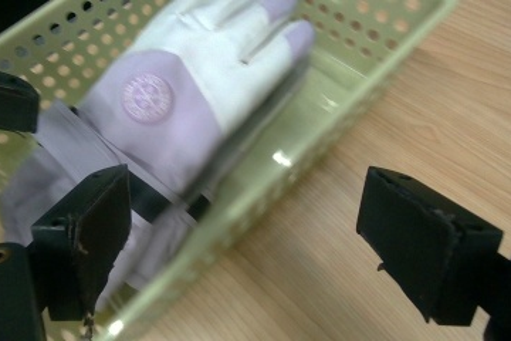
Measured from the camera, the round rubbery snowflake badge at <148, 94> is 18.2 centimetres away.
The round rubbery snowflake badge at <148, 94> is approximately 2.9 centimetres in width.
